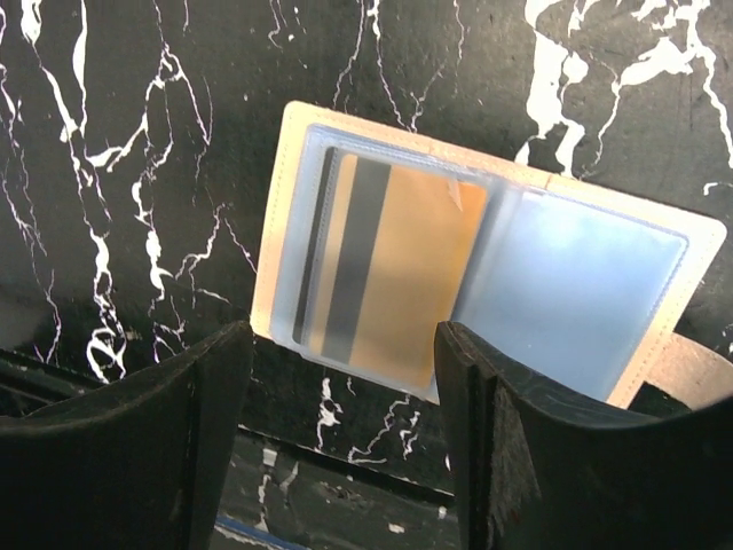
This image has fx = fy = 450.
Operator: distance from camera to the card holder located at (487, 275)?
Robot: approximately 0.166 meters
Operator: Report the distance the orange-brown credit card located at (394, 269) lies ahead of the fingertips along the gripper's heading.
Robot: approximately 0.032 meters
Operator: Relative to the gripper, how far over to the left or right is the orange-brown credit card located at (394, 269)?
Robot: right: 0.019 meters
Operator: Does the card holder located at (487, 275) appear on the left or right relative to the tool tip?
Robot: right
